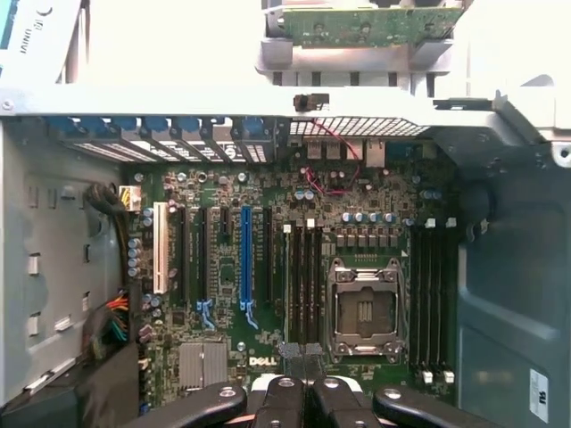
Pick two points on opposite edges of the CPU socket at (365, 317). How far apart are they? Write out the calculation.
Actual size: about 8.4 cm
Endpoints: (365, 268), (365, 355)
Apparent size = 355 - 268 = 87 px
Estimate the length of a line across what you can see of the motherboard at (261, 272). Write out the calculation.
Actual size: about 31.7 cm
Endpoints: (130, 277), (454, 267)
Apparent size = sqrt((454 - 130)^2 + (277 - 267)^2) = 324 px
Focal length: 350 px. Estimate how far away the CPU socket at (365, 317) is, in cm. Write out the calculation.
Depth = focal length * actual size / apparent size = 350 * 8.4 / 87 = 33.8 cm
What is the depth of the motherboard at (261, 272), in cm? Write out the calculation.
Depth = focal length * actual size / apparent size = 350 * 31.7 / 324 = 34.2 cm
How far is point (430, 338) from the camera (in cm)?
34.3
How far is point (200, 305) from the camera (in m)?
0.33
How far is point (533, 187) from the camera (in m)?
0.24
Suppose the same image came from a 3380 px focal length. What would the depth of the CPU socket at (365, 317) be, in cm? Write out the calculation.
Depth = focal length * actual size / apparent size = 3380 * 8.4 / 87 = 326.3 cm
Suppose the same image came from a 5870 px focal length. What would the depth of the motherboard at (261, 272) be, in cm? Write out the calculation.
Depth = focal length * actual size / apparent size = 5870 * 31.7 / 324 = 574.3 cm
